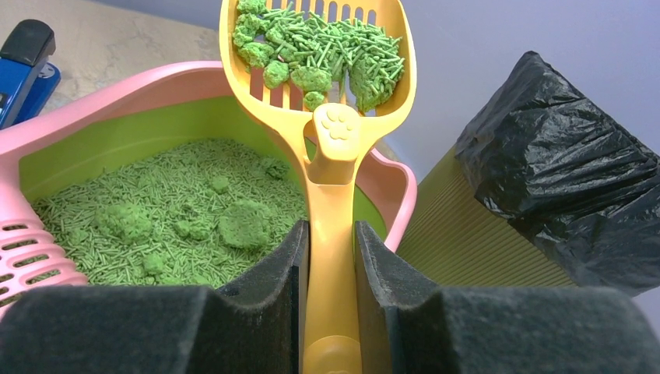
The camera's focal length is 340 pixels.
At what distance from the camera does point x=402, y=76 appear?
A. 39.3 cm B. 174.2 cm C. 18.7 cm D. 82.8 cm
C.
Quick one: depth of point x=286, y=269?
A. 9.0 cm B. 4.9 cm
A.
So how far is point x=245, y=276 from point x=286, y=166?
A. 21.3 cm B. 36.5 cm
B.
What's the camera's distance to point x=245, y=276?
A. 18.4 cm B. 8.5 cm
B.
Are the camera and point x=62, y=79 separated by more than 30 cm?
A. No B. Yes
B.
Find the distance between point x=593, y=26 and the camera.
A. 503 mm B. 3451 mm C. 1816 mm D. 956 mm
A.
